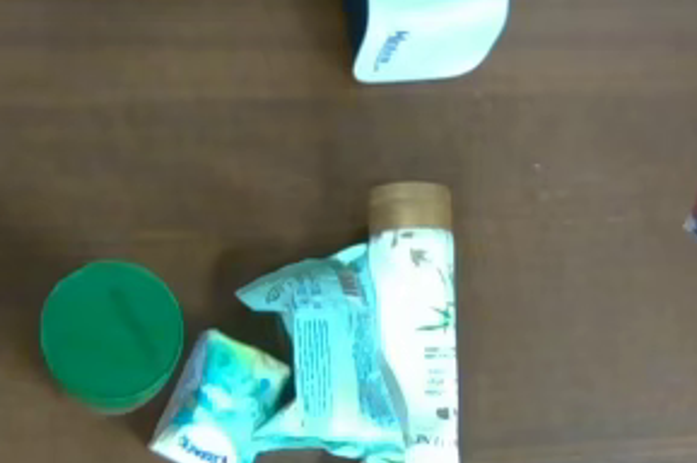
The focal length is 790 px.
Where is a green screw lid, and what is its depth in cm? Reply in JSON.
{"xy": [112, 326], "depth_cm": 36.2}
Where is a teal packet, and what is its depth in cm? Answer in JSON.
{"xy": [230, 384], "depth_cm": 41.9}
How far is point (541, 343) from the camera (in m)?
0.50
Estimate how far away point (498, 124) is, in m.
0.52
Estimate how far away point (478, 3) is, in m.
0.45
